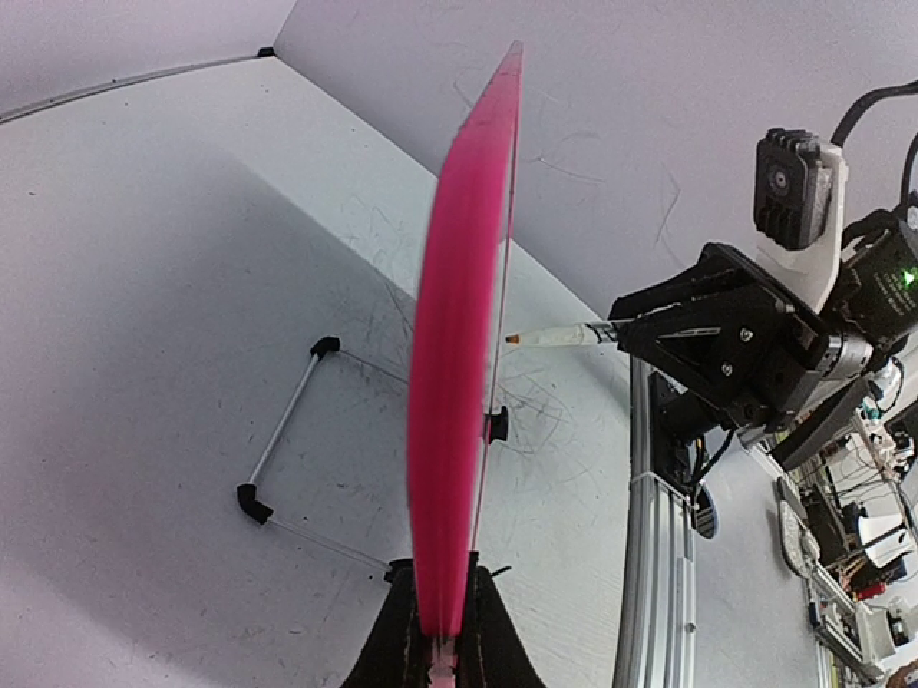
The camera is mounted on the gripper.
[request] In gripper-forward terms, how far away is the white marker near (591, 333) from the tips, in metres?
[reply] 0.128 m.
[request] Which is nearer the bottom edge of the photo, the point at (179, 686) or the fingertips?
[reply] The point at (179, 686).
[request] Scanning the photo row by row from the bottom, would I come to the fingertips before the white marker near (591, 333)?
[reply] Yes.
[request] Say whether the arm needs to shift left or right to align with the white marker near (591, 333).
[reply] Right.
